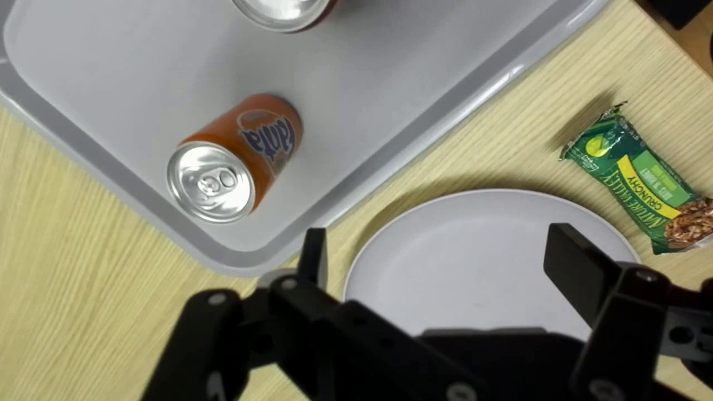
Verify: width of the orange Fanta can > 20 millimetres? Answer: Yep.
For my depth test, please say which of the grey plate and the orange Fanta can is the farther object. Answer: The grey plate.
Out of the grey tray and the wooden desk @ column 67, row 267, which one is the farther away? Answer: The wooden desk.
